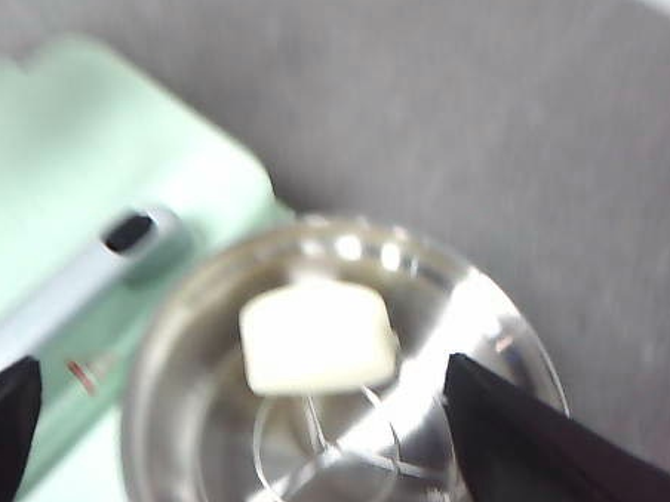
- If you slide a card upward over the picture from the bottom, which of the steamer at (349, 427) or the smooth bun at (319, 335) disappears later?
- The smooth bun.
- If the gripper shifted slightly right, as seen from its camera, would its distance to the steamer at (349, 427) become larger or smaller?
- Smaller.
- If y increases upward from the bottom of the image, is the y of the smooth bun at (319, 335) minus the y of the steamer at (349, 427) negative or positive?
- Positive.
